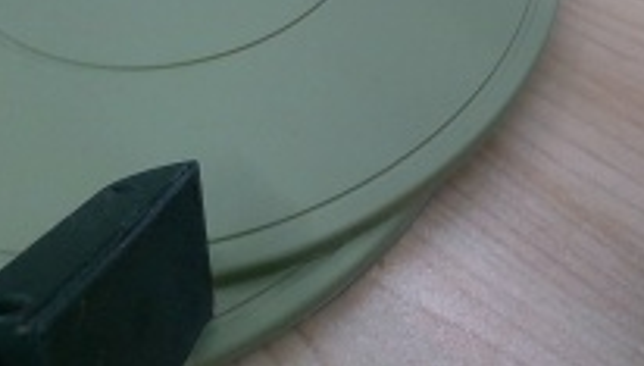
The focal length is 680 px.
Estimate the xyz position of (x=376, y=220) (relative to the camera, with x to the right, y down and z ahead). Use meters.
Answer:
(0.009, 0.006, 0.113)

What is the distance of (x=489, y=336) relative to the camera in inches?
4.37

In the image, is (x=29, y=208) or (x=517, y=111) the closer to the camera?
(x=29, y=208)

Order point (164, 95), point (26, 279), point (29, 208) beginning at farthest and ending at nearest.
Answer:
point (164, 95)
point (29, 208)
point (26, 279)

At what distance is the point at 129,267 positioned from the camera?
7.5cm

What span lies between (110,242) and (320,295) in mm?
46

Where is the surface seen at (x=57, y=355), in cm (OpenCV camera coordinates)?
(-2.2, 1.5, 6.4)

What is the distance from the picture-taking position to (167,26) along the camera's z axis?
5.17 inches

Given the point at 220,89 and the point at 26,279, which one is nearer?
the point at 26,279

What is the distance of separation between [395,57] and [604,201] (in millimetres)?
47

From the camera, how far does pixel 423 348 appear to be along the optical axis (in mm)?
112

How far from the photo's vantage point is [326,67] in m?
0.125

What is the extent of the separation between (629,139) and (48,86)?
108 mm

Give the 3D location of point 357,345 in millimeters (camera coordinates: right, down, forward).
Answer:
(6, 26, 113)

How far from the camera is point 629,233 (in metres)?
0.116

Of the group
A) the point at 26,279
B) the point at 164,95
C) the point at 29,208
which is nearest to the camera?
the point at 26,279

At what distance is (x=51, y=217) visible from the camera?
0.103 metres

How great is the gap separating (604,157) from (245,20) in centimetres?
7.3

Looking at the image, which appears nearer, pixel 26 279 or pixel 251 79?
pixel 26 279

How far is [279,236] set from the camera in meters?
0.111

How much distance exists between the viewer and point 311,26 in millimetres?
129

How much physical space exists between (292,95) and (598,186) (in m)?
0.059

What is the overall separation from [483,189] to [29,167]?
0.248ft
